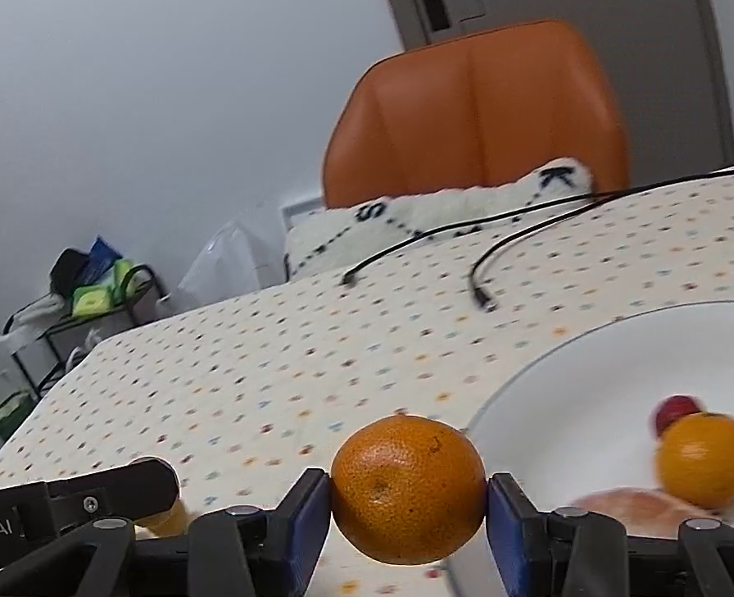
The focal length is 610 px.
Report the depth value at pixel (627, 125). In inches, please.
Pixel (627, 125) sits about 61.8in away.
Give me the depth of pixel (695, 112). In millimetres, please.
Estimated at 1517mm.
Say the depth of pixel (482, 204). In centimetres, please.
79.4cm.
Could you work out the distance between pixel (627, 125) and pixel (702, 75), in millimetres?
They're about 279mm apart.
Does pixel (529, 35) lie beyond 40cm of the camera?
yes
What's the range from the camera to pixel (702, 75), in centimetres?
The depth is 146.4cm.
